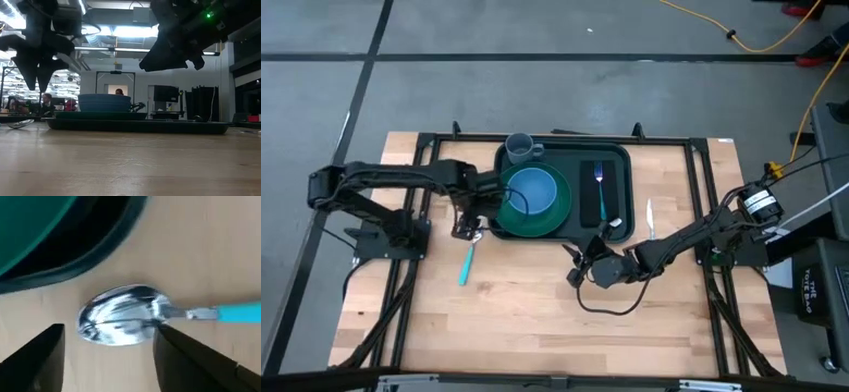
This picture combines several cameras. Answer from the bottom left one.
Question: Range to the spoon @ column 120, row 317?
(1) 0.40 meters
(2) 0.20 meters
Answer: 2

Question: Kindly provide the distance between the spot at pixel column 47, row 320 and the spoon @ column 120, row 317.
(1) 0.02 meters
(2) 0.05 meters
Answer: 2

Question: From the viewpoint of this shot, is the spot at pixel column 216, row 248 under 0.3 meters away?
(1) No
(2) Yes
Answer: 2

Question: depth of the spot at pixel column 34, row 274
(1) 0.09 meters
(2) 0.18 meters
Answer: 2

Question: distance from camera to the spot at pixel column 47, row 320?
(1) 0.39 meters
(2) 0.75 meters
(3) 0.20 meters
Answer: 3

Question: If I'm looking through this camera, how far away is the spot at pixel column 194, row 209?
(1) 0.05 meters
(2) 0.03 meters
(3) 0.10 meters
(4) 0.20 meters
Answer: 4

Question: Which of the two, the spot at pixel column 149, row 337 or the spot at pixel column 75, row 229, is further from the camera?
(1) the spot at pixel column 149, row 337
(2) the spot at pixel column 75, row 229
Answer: 1

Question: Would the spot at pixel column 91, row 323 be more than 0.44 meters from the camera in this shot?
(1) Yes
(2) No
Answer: 2

